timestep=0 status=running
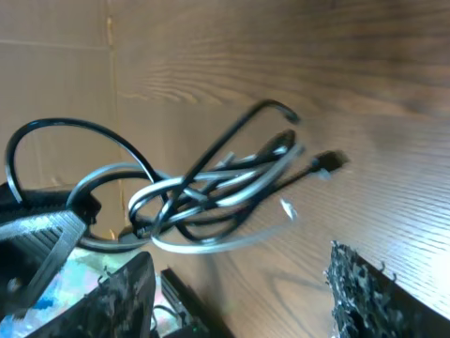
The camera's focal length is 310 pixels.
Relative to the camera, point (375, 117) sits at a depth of 9.5 in.
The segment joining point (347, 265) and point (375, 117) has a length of 7.7 in.
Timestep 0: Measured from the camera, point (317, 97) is 11.4 in away.
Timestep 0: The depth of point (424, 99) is 8.3 in.
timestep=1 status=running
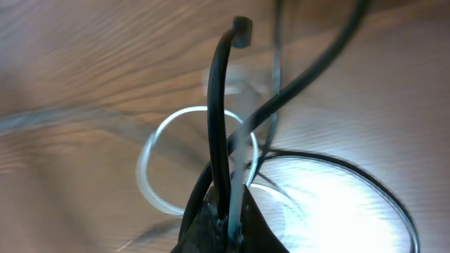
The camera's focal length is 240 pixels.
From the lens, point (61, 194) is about 15.6 in away.
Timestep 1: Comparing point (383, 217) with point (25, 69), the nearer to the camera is point (383, 217).
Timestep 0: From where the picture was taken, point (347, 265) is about 3.3 in away.
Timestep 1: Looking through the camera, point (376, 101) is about 6.7 in away.
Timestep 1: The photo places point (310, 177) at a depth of 8.0 in.
